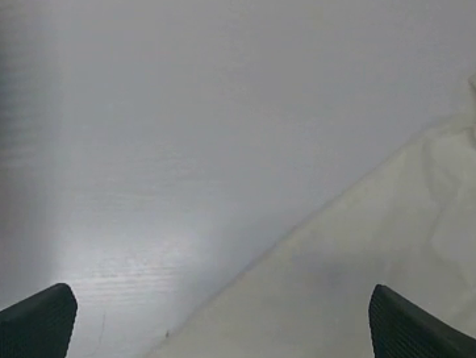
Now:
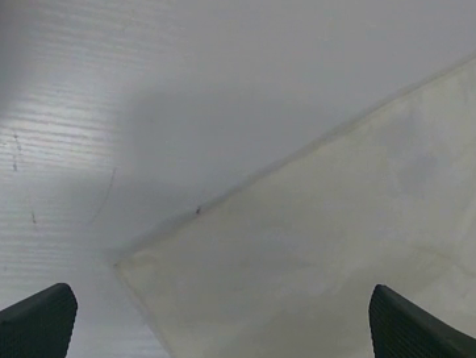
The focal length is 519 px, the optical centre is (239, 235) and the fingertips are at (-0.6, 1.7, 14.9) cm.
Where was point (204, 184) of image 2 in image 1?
[168, 315]
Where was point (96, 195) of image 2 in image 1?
[94, 335]
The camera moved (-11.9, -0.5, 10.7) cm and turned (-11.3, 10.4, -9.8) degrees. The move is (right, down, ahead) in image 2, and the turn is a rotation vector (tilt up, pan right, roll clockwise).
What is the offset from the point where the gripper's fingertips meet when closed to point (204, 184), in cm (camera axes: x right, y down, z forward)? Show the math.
In image 1: (168, 315)
Lens distortion: small
With the camera's turn undone = (168, 315) rotated by (11.3, -10.4, 9.8) degrees = (65, 191)
Disparity in x = 65 - 204 = -139 px
Pixels from centre = 65 - 239 = -174 px
Depth = (focal length * move right - pixels from centre * move ahead) / disparity = (519 * (-11.9) - (-174) * 10.7) / (-139) = (-6176.1 - (-1861.8)) / (-139) = -4314.3 / (-139) = 31.0 cm
Right of the camera = (x - centre x) * depth / focal length = (204 - 239) * 31.0 / 519 = -2.1 cm
Down from the camera = (y - centre y) * depth / focal length = (184 - 235) * 31.0 / 519 = -3.0 cm
Offset = (right, down, depth) - fingertips = (-2.1, -3.0, 31.0) - (-0.6, 1.7, 14.9) = (-1.5, -4.7, 16.1) cm
If I closed now, would that point be between the fingertips? no
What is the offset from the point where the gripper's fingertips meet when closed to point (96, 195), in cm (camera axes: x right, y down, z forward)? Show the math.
In image 1: (94, 335)
Lens distortion: small
With the camera's turn undone = (94, 335) rotated by (11.3, -10.4, 9.8) degrees = (-18, 199)
Disparity in x = -18 - 96 = -114 px
Pixels from centre = -18 - 239 = -257 px
Depth = (focal length * move right - pixels from centre * move ahead) / disparity = (519 * (-11.9) - (-257) * 10.7) / (-114) = (-6176.1 - (-2749.9)) / (-114) = -3426.2 / (-114) = 30.1 cm
Right of the camera = (x - centre x) * depth / focal length = (96 - 239) * 30.1 / 519 = -8.3 cm
Down from the camera = (y - centre y) * depth / focal length = (195 - 235) * 30.1 / 519 = -2.3 cm
Offset = (right, down, depth) - fingertips = (-8.3, -2.3, 30.1) - (-0.6, 1.7, 14.9) = (-7.7, -4.0, 15.2) cm
If I closed now, would that point be between the fingertips? no
